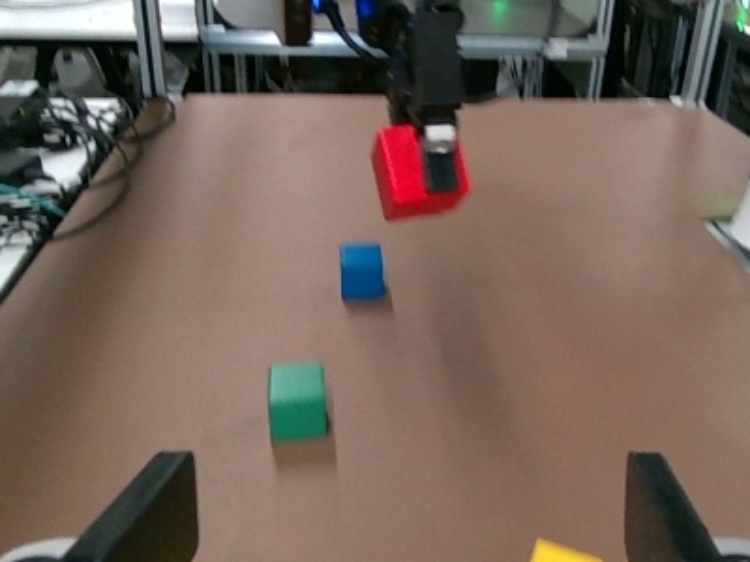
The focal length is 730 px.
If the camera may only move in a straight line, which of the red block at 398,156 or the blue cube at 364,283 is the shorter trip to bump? the red block
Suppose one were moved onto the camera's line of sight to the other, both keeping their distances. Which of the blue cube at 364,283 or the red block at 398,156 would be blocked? the blue cube
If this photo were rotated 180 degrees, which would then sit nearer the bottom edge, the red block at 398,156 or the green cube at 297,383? the red block
